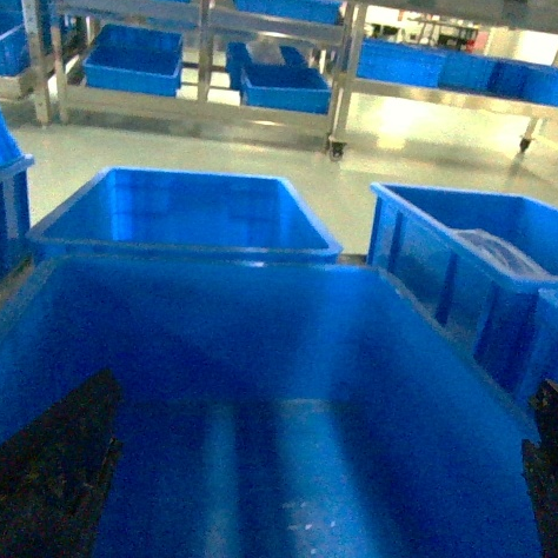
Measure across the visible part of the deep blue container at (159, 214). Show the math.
True size ≈ 32.3 cm
Edge pixels: (51, 213), (316, 216)
Size in pixels = √((316 − 51)² + (216 − 213)²) = 265 px
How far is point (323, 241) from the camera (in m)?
0.541
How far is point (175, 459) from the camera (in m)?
0.427
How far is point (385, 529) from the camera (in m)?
0.386
